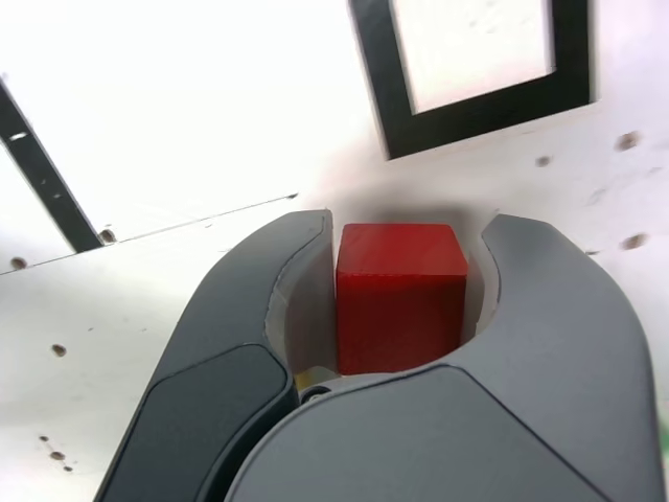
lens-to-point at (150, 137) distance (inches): 8.1
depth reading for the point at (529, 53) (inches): 7.1
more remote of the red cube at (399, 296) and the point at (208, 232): point at (208, 232)
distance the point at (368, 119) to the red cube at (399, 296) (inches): 4.2
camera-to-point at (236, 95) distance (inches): 7.7
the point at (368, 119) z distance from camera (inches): 7.7
